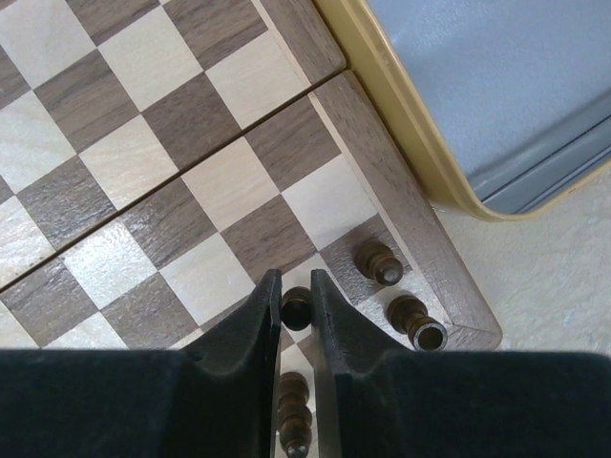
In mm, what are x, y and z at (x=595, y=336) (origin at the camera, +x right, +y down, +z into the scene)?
(157, 58, 223)

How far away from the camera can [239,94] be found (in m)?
0.17

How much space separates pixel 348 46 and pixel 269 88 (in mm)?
35

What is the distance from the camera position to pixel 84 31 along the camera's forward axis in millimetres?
161

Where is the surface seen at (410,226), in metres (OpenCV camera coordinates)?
(0.045, -0.001, 0.181)

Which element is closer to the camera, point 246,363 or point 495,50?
point 246,363

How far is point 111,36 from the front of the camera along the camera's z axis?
0.16 m

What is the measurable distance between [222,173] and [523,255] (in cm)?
15.7

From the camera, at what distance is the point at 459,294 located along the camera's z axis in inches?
7.36

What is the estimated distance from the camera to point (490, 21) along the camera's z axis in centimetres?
19.6

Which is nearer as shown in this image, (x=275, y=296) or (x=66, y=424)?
(x=66, y=424)

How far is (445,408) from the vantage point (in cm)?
3.1

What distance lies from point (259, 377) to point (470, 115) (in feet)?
0.57

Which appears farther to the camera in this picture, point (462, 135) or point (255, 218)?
point (462, 135)

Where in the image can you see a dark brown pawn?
(295, 309)

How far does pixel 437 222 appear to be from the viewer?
18.2cm

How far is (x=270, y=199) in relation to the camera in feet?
0.57

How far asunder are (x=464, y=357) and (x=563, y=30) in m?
0.23
